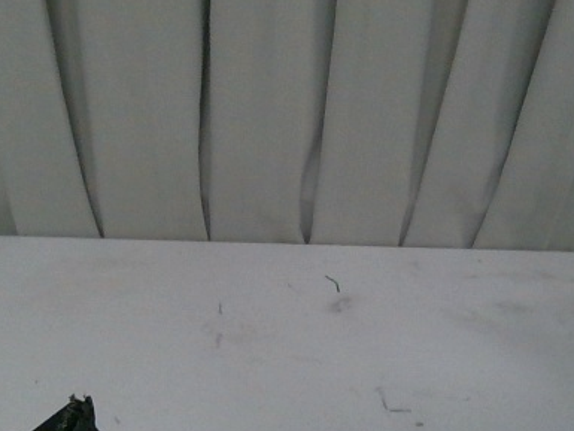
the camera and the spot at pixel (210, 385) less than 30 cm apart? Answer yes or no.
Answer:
No.
